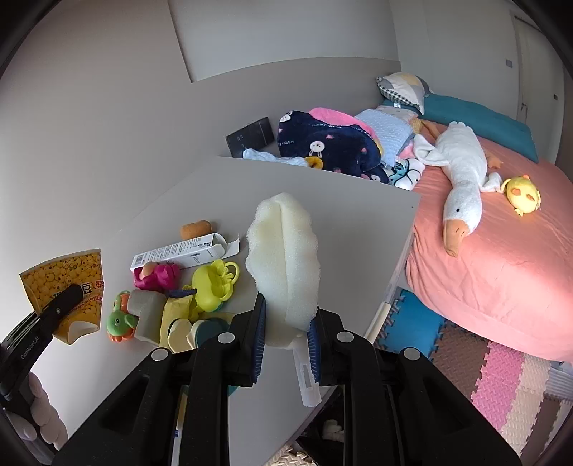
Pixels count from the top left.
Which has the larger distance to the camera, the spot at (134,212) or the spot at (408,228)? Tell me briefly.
I'd go with the spot at (134,212).
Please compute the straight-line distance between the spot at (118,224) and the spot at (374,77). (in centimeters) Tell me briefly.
My estimate is 169.0cm.
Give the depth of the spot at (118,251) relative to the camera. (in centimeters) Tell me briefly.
The camera is 33.6cm from the spot at (118,251).
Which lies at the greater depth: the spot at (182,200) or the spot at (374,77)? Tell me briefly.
That's the spot at (374,77).
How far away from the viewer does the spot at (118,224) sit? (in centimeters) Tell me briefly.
It's about 38.1cm away.
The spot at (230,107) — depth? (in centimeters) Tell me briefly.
That's 50.2cm.
